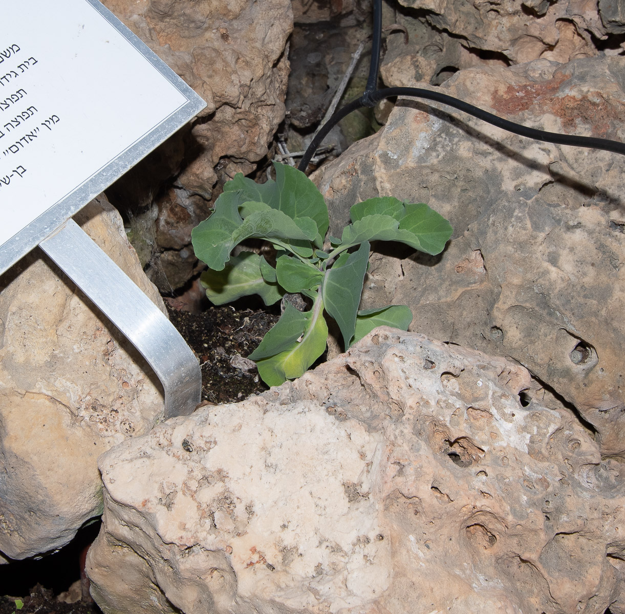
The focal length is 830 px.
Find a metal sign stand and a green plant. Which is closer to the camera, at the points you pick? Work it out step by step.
Metal sign stand: at (129, 314), depth ~ 46.8 cm
Green plant: at (306, 263), depth ~ 55.6 cm
Comparison: 46.8 < 55.6
Closer: metal sign stand
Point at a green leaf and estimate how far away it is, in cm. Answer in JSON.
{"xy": [345, 290], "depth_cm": 51.2}
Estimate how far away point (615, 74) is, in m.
0.54
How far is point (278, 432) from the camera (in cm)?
45.1
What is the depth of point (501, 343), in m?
0.53
